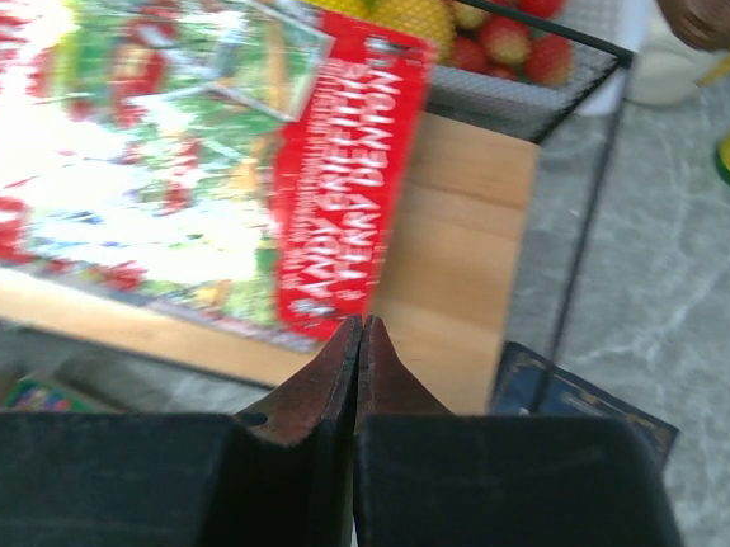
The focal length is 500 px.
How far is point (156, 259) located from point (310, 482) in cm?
16.5

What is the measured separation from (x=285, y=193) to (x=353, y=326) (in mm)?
86

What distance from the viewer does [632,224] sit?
1.442 feet

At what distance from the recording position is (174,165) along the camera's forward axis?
19.8 centimetres

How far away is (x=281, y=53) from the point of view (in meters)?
0.201

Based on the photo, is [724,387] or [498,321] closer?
[498,321]

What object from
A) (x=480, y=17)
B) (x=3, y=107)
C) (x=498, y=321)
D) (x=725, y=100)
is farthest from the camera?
(x=725, y=100)

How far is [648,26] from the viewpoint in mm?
370

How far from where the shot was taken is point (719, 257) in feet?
1.452

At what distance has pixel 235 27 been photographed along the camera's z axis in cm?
19.9

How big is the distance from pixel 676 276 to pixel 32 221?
1.557ft

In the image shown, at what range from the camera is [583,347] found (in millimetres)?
419

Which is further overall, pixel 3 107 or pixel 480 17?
pixel 480 17

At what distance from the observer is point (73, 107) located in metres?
0.195

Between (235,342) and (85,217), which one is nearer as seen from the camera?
(85,217)

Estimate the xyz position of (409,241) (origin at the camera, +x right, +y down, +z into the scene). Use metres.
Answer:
(0.022, -0.016, 0.245)

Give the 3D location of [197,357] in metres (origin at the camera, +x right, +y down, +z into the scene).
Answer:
(-0.076, 0.038, 0.229)

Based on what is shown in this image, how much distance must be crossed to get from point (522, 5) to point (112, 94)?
29.6 cm

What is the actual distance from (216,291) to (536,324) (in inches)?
11.91

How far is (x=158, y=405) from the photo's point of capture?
0.383 meters

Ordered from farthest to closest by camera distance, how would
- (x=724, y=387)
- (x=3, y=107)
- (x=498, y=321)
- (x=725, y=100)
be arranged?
(x=725, y=100)
(x=724, y=387)
(x=498, y=321)
(x=3, y=107)

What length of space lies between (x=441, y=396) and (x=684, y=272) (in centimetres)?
32.8

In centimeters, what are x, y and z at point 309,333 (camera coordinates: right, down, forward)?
(-2.2, 2.3, 19.6)
